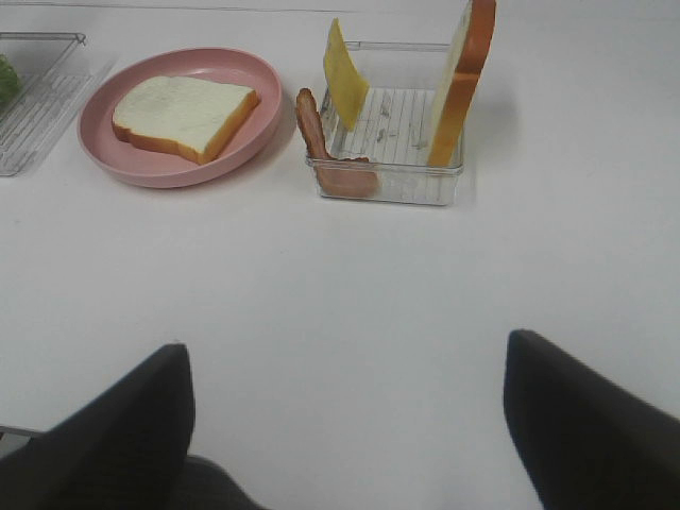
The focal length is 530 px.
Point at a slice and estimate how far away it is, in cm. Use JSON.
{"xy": [183, 116], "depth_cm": 53.1}
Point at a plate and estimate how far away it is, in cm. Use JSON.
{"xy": [133, 165], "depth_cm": 51.9}
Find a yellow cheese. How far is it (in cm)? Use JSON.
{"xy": [347, 87], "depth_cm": 54.1}
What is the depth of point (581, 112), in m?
0.537
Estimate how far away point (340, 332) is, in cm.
39.3
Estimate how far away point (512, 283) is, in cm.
41.1
